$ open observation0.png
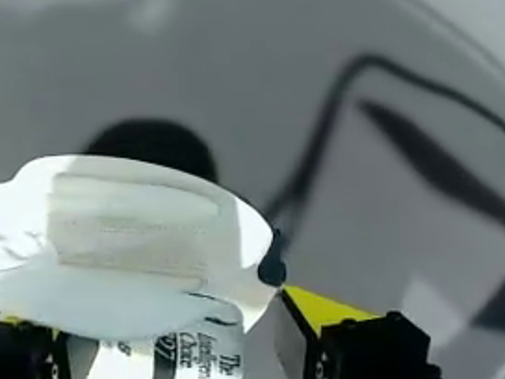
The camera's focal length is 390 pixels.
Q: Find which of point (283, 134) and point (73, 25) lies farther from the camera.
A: point (283, 134)
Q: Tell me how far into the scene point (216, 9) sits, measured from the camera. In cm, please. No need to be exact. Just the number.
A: 19
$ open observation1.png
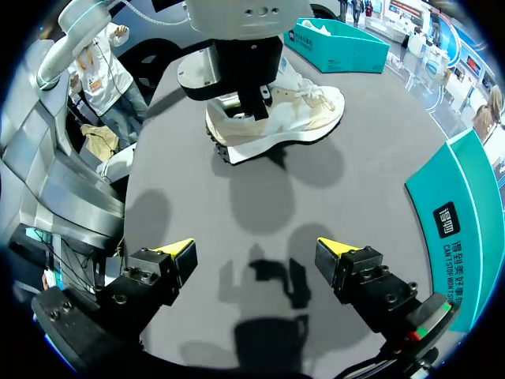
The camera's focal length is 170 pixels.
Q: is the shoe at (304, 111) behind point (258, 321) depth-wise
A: yes
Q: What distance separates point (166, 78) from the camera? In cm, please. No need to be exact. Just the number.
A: 60
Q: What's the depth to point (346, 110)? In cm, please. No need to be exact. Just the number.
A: 34
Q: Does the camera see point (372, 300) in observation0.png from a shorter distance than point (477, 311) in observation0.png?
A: yes
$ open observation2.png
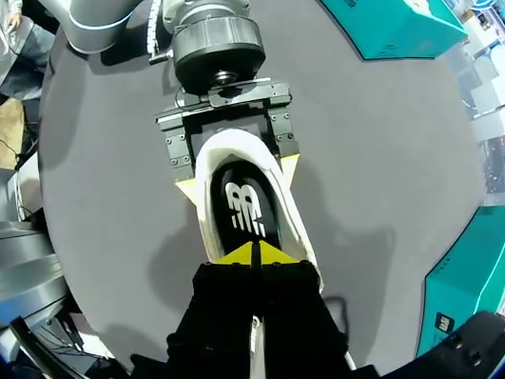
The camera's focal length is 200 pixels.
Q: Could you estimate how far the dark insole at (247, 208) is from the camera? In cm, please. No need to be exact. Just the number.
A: 19
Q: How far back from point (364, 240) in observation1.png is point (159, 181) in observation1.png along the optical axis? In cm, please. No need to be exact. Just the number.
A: 11
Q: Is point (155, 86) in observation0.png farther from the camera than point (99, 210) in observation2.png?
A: no
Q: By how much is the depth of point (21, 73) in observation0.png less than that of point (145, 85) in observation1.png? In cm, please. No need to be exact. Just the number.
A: 152
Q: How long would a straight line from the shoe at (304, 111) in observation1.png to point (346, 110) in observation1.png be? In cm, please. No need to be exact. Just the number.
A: 17
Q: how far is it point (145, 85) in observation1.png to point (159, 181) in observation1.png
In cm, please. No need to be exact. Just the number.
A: 233
